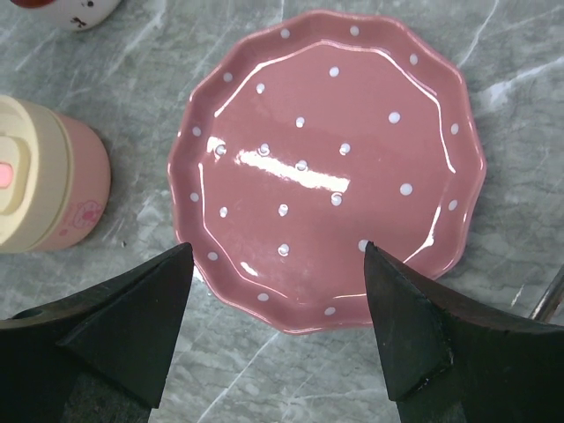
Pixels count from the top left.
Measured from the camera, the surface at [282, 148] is 0.230 m away.
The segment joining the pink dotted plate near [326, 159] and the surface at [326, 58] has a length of 0.066 m.
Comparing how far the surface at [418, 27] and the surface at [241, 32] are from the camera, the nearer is the surface at [418, 27].
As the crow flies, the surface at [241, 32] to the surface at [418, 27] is 0.127 m.
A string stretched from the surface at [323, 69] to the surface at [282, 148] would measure 0.058 m.
